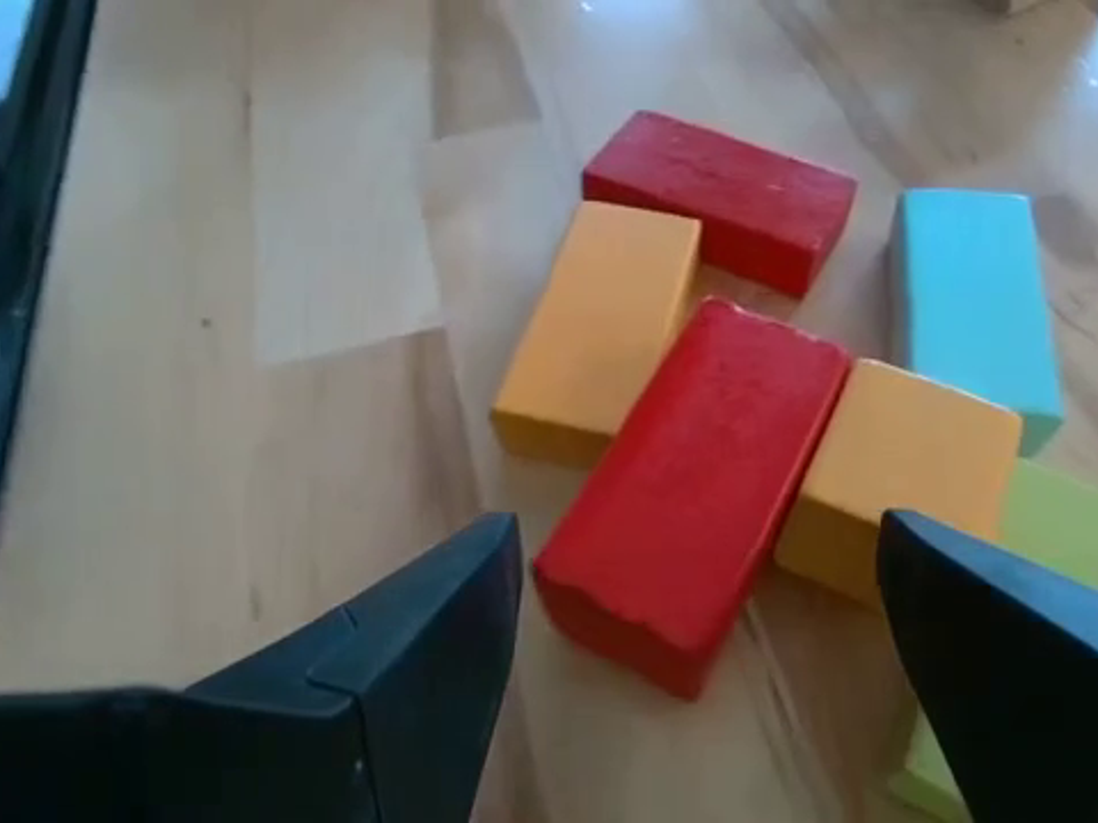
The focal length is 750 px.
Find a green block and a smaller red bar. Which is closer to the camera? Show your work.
Green block: at (1076, 549), depth ≈ 12.5 cm
Smaller red bar: at (721, 197), depth ≈ 17.2 cm
Compare the depths: 12.5 < 17.2
Closer to the camera: green block
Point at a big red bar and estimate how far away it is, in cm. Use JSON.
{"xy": [691, 488], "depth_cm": 11.8}
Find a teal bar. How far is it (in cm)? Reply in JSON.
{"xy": [975, 307], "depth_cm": 15.2}
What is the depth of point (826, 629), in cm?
13.3
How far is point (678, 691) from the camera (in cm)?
12.3
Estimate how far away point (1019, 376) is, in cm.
14.2
